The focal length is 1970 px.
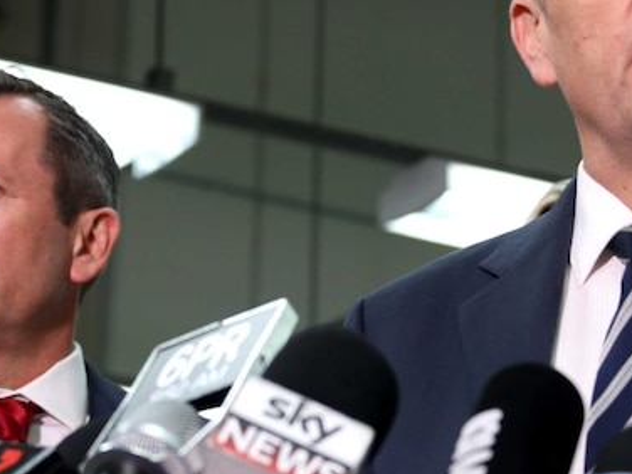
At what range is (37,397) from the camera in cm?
251

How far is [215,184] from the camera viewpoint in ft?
29.5

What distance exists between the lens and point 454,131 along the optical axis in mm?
8901

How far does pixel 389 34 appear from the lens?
882 cm

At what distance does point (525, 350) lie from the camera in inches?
67.7

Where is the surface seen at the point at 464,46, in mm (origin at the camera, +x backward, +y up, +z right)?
(-8984, 871, 678)

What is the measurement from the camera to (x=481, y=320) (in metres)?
1.79

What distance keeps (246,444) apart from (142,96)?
399cm

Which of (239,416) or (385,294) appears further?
(385,294)

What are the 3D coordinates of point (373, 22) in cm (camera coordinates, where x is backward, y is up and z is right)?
(-879, 95, 26)

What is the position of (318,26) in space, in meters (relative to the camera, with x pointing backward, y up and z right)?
(-8.69, 0.93, 0.01)

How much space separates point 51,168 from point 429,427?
41.4 inches

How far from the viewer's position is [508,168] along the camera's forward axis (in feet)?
19.4

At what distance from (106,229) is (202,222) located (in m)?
6.27

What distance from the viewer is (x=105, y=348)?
28.1 ft

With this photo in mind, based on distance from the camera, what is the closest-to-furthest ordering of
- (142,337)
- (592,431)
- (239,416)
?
1. (239,416)
2. (592,431)
3. (142,337)

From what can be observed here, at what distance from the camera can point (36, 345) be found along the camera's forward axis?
255 centimetres

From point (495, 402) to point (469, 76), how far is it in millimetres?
7877

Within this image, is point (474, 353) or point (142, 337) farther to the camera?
point (142, 337)

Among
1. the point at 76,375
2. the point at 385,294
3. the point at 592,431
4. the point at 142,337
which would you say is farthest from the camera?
the point at 142,337

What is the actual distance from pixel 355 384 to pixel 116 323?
760 centimetres

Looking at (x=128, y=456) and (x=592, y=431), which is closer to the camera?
(x=128, y=456)

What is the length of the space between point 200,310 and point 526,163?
64.4 inches
